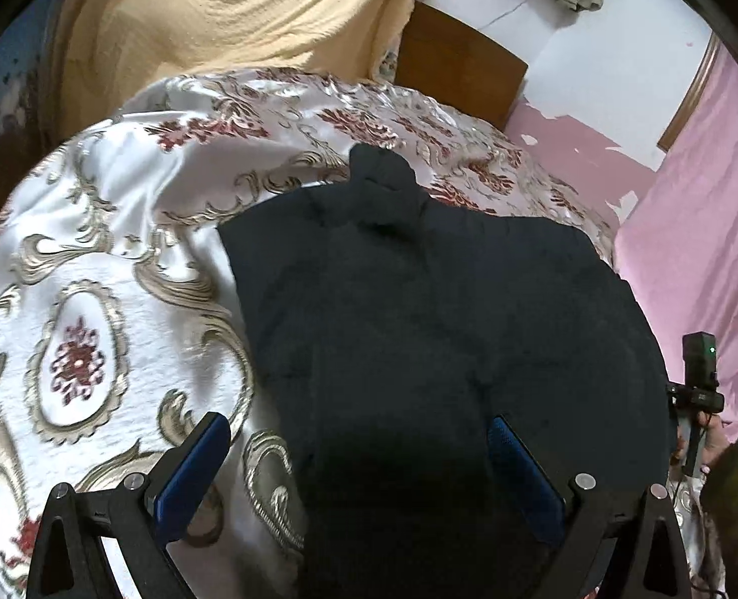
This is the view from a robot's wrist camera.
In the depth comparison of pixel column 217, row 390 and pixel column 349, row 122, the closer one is pixel column 217, row 390.
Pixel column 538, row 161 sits 1266 mm from the camera.
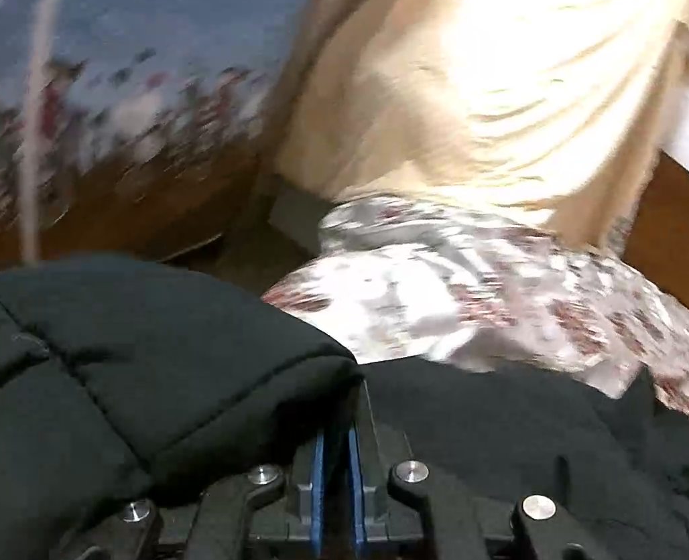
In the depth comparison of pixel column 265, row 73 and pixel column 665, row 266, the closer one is pixel column 265, row 73.
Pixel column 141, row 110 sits 580 mm from the camera.
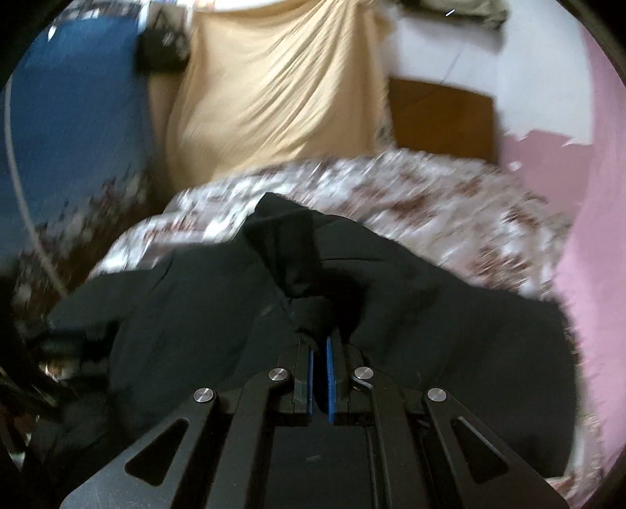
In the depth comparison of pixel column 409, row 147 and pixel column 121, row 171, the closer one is pixel column 121, row 171.
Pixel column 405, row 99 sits 1067 mm from the camera.
